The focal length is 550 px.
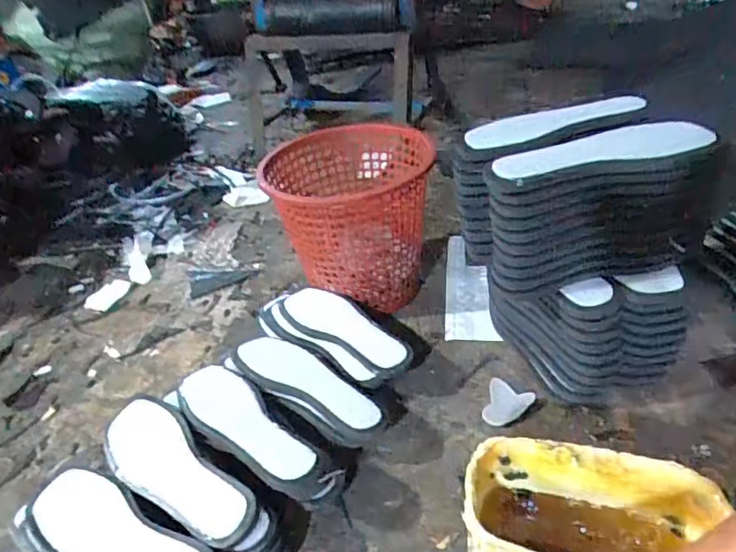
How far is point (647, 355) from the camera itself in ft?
2.158

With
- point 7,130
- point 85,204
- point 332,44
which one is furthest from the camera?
point 332,44

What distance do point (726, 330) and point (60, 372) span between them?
0.972 meters

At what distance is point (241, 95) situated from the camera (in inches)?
79.96

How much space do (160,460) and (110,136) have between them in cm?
106.7

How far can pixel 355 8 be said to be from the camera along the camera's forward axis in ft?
4.890

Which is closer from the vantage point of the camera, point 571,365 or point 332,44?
point 571,365

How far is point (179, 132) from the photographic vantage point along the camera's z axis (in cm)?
159.4

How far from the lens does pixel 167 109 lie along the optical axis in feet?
5.443

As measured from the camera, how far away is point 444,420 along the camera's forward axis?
699 mm

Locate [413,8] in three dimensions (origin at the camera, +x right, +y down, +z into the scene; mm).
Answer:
(129, -760, 1577)

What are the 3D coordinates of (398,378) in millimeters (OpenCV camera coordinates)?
(41, 137, 739)

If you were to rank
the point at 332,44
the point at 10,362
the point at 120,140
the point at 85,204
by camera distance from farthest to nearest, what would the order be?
the point at 332,44 → the point at 120,140 → the point at 85,204 → the point at 10,362

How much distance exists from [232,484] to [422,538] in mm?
205

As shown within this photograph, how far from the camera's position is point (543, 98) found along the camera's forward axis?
57.44 inches

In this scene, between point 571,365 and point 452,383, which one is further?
point 452,383

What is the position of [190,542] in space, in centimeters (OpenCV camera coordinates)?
(-16.8, 25.2, 52.5)

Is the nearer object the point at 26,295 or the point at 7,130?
the point at 26,295

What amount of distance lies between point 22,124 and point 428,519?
1.106 metres

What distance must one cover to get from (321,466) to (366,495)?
0.064 metres

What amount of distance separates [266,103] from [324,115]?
0.588 feet

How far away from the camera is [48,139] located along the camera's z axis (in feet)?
3.943

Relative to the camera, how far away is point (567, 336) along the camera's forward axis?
25.38 inches
